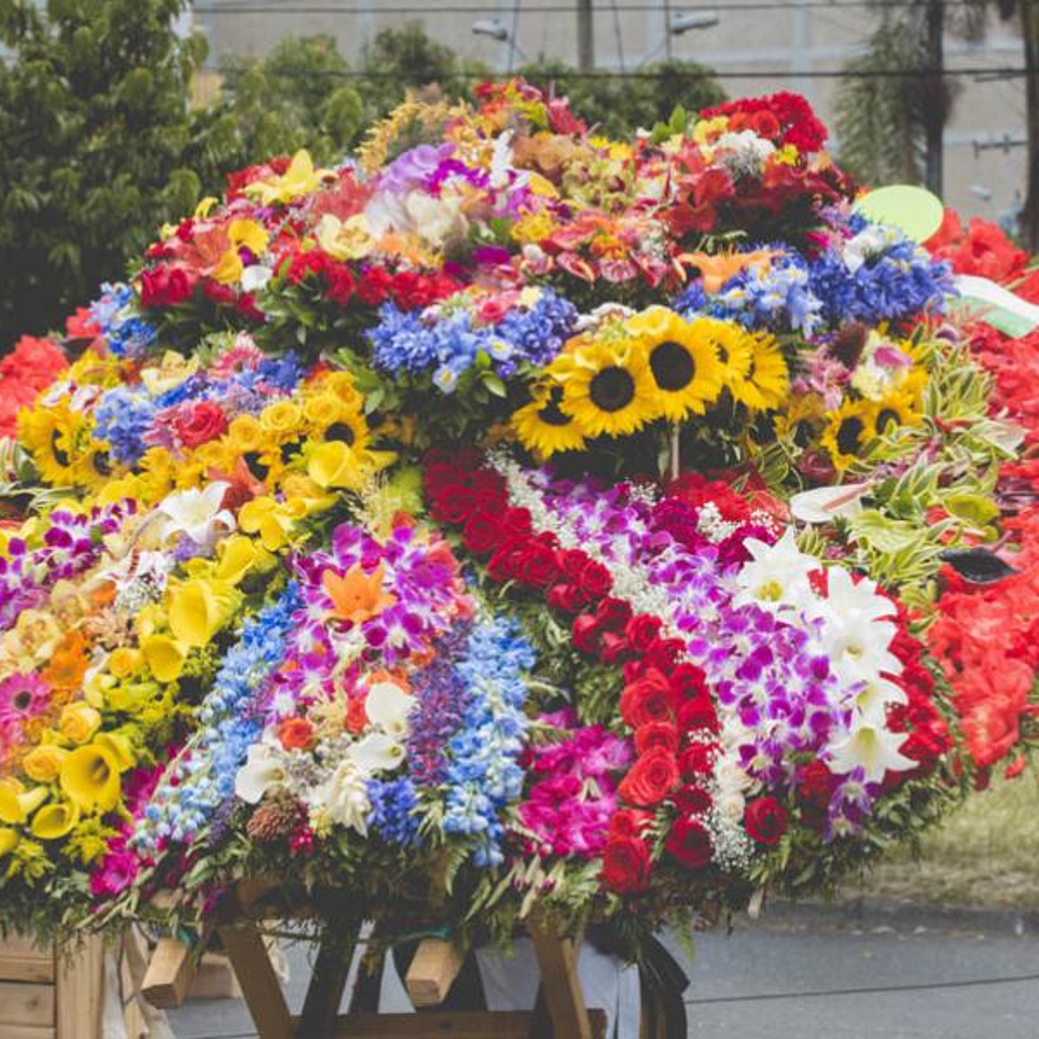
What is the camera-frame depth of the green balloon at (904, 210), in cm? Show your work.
Edge pixels: (858, 196), (938, 232)
Physical size parallel to the image plane ≈ 19.8 cm
Size in the image = sqrt((938 - 858)^2 + (232 - 196)^2) = 88 px
Focal length ≈ 4290 px
Distance from the camera = focal length * physical size / size in the image = 4290 * 19.8 / 88 = 965.2 cm
